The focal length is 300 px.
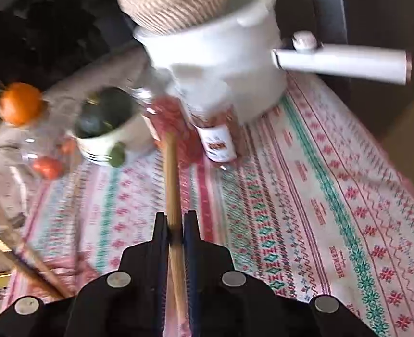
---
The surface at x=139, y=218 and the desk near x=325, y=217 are 25.1 cm apart.
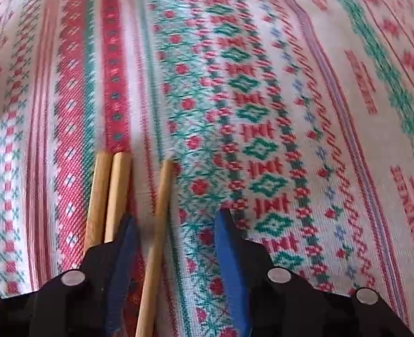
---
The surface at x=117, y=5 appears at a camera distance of 17.1 cm.
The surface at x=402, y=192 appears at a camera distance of 12.5 cm.
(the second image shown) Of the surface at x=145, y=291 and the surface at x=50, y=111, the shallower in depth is the surface at x=145, y=291.
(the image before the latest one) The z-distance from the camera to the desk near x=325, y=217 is 33.2 cm.
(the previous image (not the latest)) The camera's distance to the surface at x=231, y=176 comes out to 42.0 cm.
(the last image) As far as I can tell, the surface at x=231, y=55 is 15.3 cm from the camera.
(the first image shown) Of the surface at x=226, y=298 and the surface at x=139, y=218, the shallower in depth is the surface at x=226, y=298.
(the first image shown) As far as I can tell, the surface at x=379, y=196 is 31.8 cm from the camera.
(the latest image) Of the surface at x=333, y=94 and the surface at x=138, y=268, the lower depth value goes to the surface at x=138, y=268.
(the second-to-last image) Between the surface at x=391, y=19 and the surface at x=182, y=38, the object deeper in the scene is the surface at x=391, y=19.
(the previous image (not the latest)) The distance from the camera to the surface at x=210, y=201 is 40.1 cm.
